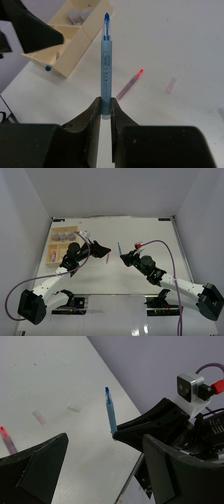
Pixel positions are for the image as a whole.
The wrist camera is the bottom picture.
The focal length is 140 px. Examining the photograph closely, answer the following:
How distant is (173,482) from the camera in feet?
0.254

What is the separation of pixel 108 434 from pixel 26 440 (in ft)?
0.885

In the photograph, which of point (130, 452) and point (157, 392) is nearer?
point (130, 452)

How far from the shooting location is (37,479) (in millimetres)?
90

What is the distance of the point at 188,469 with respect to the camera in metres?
0.062

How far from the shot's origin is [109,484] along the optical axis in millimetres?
417

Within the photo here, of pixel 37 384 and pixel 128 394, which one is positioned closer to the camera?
pixel 37 384

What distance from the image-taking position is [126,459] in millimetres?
515

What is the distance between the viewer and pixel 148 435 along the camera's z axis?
0.445 feet

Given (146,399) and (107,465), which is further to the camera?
(146,399)

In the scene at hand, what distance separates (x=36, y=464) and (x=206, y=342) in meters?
0.714

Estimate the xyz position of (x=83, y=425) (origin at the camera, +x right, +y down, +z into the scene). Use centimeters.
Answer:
(-8.4, 1.5, 44.7)

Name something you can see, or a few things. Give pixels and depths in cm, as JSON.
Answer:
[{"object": "pink marker", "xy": [7, 439], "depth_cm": 28.6}, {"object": "highlighter", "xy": [112, 418], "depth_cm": 22.3}]

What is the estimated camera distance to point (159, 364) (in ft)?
2.147

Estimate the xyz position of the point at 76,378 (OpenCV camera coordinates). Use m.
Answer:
(-0.125, -0.161, 0.520)

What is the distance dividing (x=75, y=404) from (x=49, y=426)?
12.4 cm

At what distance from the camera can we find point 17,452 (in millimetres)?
289

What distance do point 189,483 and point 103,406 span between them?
1.662ft
